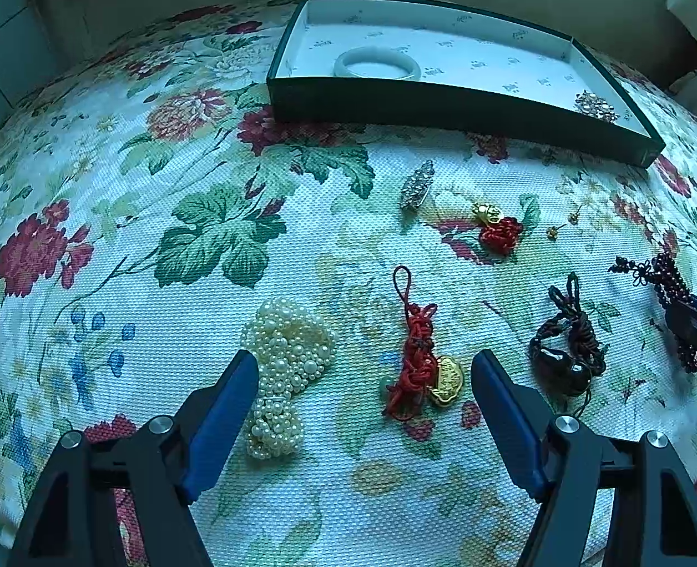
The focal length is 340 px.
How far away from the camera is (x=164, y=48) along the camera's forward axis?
0.922ft

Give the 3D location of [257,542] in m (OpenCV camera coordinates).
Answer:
(-0.037, 0.103, 0.104)

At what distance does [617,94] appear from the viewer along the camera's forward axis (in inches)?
9.02

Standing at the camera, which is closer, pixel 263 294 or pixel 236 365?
pixel 236 365

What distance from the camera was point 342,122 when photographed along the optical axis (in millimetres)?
208

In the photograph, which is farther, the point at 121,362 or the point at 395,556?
the point at 121,362

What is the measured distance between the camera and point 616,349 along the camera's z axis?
142 mm

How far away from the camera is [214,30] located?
1.094 feet

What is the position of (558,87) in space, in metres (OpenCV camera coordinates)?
(0.213, -0.199, 0.258)

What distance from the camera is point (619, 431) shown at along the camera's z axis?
4.78 inches

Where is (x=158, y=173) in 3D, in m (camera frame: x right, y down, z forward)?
(-0.123, -0.069, 0.187)

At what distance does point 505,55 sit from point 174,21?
1.605ft

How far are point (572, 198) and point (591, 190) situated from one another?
2.6 cm

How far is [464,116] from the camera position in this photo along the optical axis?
198mm

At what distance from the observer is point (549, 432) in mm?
67

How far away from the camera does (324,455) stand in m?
0.123

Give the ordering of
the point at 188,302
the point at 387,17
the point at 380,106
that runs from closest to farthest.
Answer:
the point at 188,302 → the point at 380,106 → the point at 387,17

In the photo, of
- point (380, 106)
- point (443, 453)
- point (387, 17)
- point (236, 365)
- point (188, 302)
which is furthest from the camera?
point (387, 17)

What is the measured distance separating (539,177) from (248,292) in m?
0.191

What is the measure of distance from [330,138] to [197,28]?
0.363m

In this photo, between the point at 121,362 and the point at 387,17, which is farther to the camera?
the point at 387,17

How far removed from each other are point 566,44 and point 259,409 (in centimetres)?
48.5

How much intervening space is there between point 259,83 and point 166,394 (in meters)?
0.231
